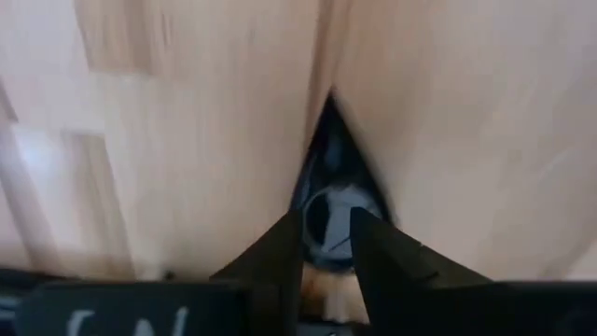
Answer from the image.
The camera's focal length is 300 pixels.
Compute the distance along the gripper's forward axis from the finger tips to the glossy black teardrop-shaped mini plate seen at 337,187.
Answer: 2.4 cm
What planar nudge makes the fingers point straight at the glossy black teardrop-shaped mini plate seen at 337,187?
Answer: right: 0.5 cm; up: 0.4 cm
